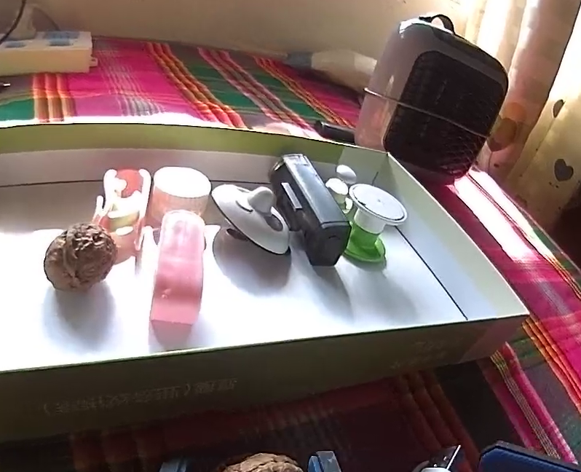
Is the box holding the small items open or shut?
Open
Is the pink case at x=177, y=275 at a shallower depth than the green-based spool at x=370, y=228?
Yes
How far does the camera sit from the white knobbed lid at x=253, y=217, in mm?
205
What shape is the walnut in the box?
It is roughly round, with a wrinkled surface.
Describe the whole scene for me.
A shallow box with a white inside holds a handful of small items, including a walnut, a pink block-like object and a white lid with a knob. It rests on a bright striped and checked cloth. Behind it are a dark device with a grille and a patterned curtain, with sunlight falling across the scene.
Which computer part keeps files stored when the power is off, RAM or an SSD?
An SSD
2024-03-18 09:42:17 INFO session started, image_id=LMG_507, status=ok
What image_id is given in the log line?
LMG_507
